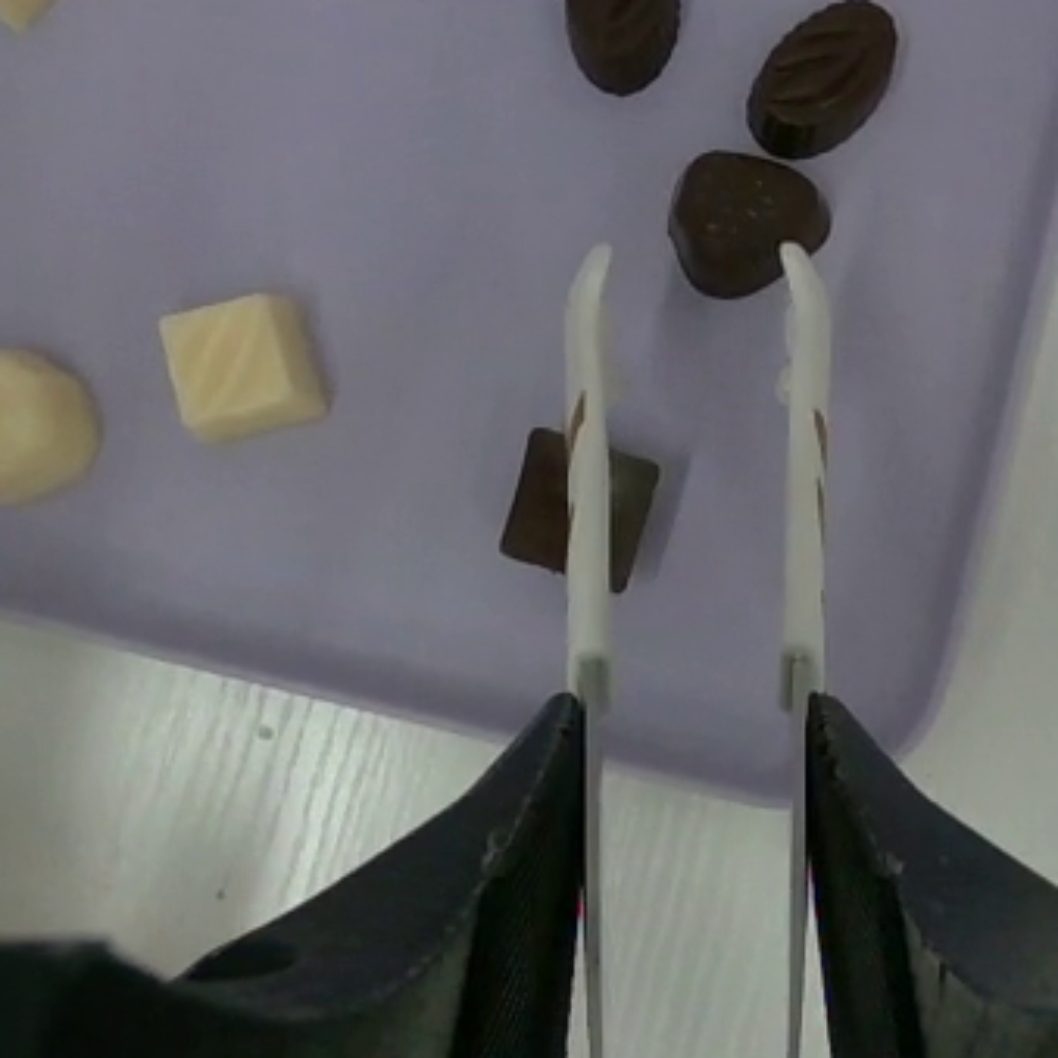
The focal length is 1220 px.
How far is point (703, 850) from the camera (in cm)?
26.3
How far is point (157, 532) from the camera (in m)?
0.259
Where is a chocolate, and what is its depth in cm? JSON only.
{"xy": [244, 366], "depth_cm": 24.6}
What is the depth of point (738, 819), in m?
0.264
